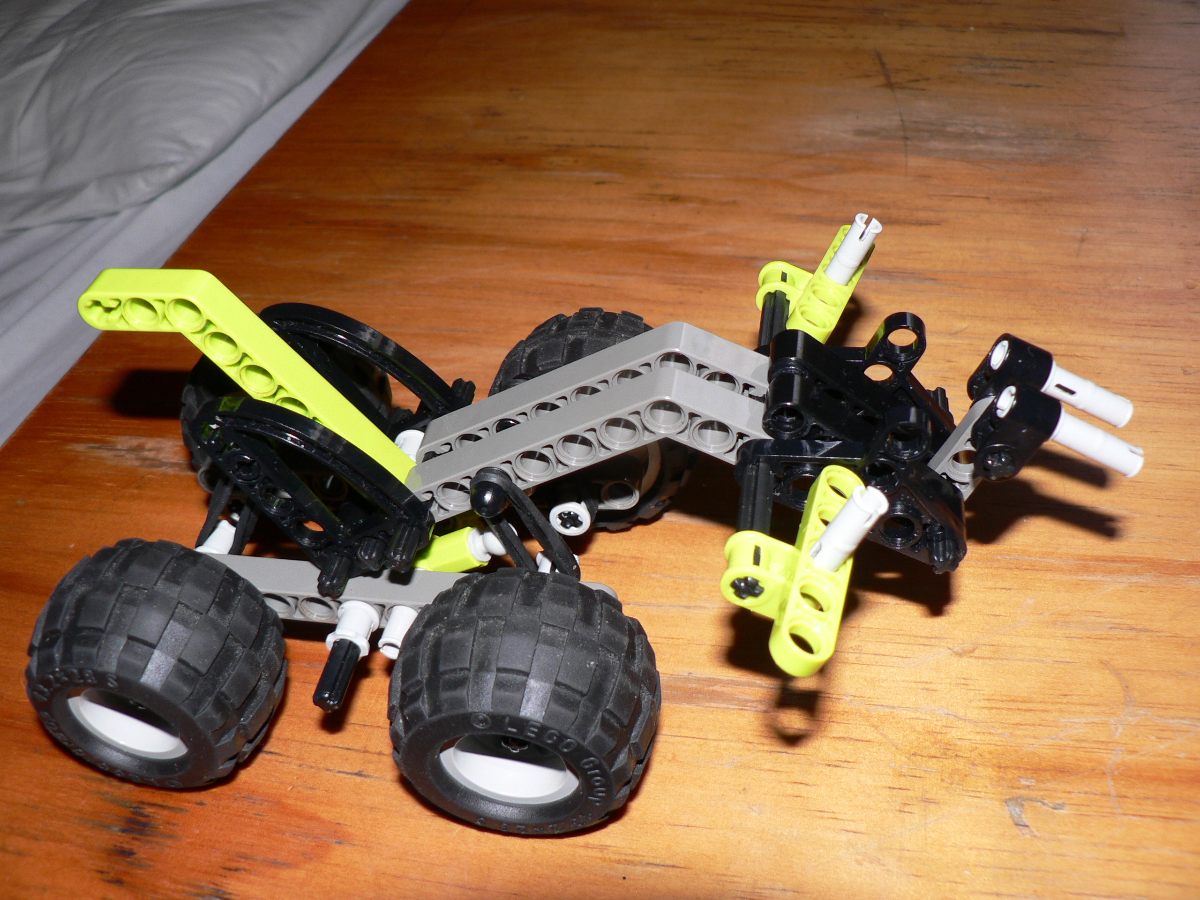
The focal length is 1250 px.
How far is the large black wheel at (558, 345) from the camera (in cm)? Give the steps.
Opposite edges: (555, 315), (638, 523)
Actual span ≈ 4.5 cm
Span in the image = √((638 - 555)² + (523 - 315)²) = 224 px
Distance = focal length × actual span / span in the image = 1250 × 4.5 / 224 = 25.1 cm
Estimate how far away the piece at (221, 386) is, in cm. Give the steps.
Opposite edges: (192, 467), (388, 377)
Actual span ≈ 4.4 cm
Span in the image = √((388 - 192)² + (467 - 377)²) = 216 px
Distance = focal length × actual span / span in the image = 1250 × 4.4 / 216 = 25.5 cm
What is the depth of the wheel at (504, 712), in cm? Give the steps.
Opposite edges: (388, 700), (659, 700)
Actual span ≈ 4.3 cm
Span in the image = 659 - 388 = 271 px
Distance = focal length × actual span / span in the image = 1250 × 4.3 / 271 = 19.8 cm
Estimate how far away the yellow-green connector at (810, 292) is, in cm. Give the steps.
Opposite edges: (877, 221), (759, 345)
Actual span ≈ 3.0 cm
Span in the image = √((877 - 759)² + (345 - 221)²) = 171 px
Distance = focal length × actual span / span in the image = 1250 × 3.0 / 171 = 21.9 cm
